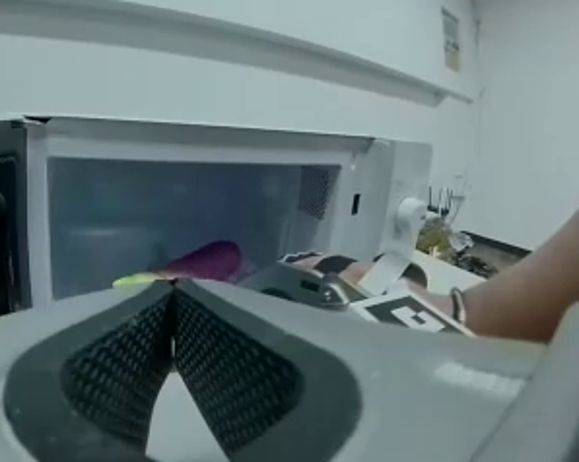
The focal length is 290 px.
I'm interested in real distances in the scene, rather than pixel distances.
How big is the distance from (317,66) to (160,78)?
99.3cm

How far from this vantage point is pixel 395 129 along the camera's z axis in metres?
2.326

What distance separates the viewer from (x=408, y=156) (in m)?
0.334

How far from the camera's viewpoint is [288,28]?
1305 millimetres

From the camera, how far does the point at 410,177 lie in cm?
34.6

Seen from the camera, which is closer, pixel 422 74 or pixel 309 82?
pixel 309 82

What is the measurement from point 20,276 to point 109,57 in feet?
4.025

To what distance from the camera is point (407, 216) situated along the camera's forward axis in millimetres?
348

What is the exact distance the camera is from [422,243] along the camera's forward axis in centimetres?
262.8

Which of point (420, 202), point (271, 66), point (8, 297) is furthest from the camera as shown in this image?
point (271, 66)

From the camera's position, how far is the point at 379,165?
0.333 m

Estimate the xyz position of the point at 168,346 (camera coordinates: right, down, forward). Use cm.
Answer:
(-4.2, 4.6, 10.8)

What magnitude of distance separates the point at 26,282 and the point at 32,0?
1.292m

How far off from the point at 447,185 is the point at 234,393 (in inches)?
141.14

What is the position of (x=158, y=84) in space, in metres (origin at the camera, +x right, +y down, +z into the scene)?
(-0.566, -0.651, 1.115)

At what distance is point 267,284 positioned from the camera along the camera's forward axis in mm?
259

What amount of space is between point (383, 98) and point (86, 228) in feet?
7.335

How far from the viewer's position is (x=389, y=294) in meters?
0.216

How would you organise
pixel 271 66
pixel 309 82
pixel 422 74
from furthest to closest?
pixel 422 74 → pixel 309 82 → pixel 271 66

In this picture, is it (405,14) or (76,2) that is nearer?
(76,2)

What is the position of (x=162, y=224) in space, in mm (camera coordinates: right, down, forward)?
(-221, -4, 497)

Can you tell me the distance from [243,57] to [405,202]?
1.341m

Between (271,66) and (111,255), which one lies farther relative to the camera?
(271,66)
